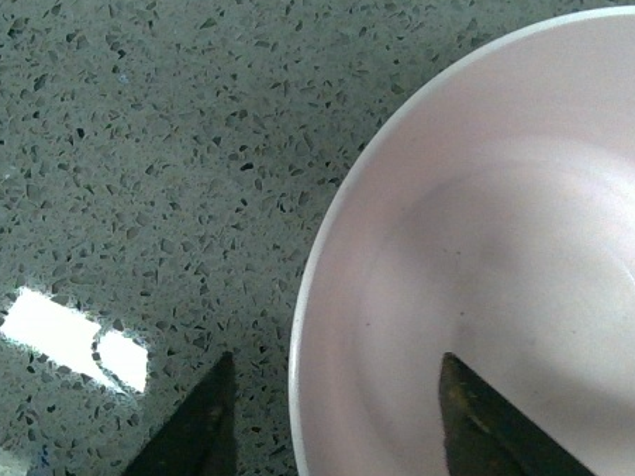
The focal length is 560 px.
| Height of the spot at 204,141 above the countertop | 0.0 cm |
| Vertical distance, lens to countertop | 12.7 cm |
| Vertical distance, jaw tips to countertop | 2.6 cm |
